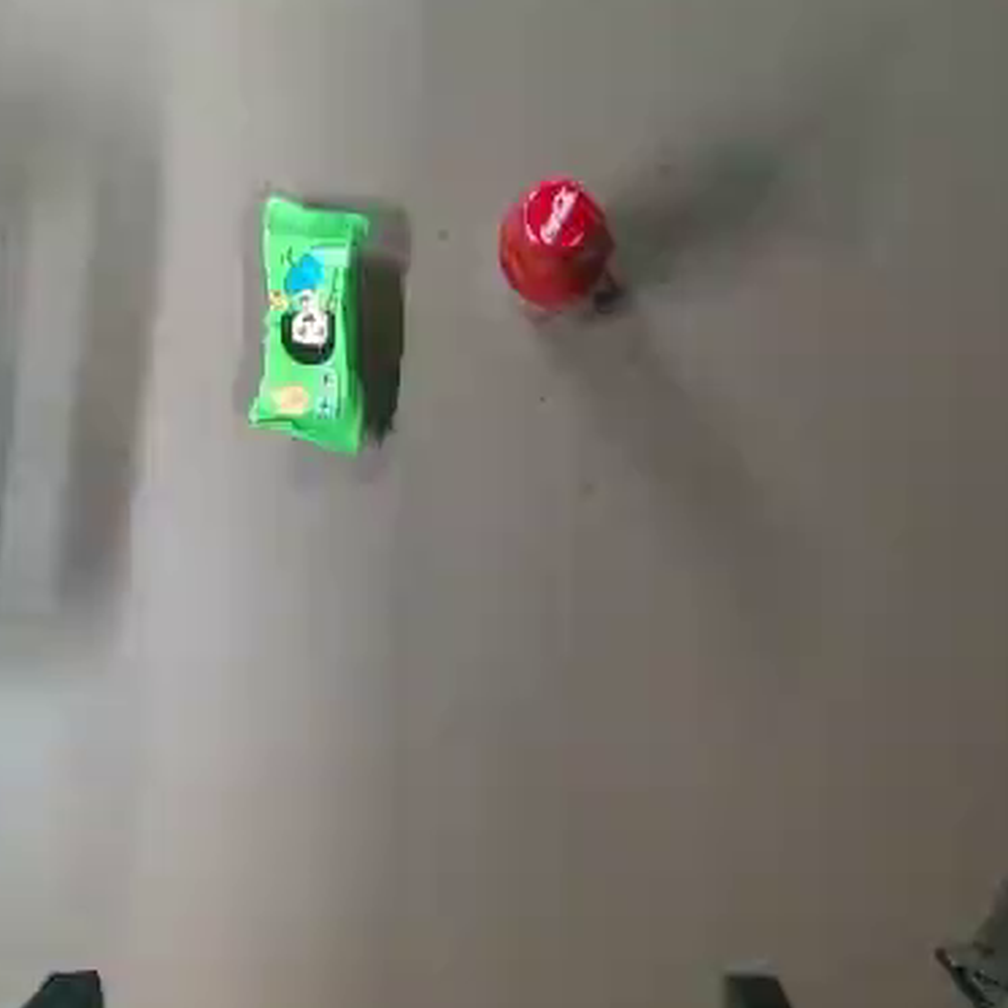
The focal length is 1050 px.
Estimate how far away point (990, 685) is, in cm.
59.0
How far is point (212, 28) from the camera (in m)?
0.553
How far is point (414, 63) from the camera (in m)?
0.550
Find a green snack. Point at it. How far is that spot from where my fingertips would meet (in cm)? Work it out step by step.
Where the fingertips would meet: at (422, 984), depth: about 15.6 cm
Green snack: at (309, 390), depth: about 55.3 cm
Forward = object depth - fingertip depth = 55.3 - 15.6 = 39.7 cm
Right of the fingertips: about -8.1 cm
Down from the fingertips: about -17.5 cm
Total distance = sqrt(forward^2 + right^2 + down^2) = sqrt(39.7^2 + (-8.1)^2 + (-17.5)^2) = 44.1 cm
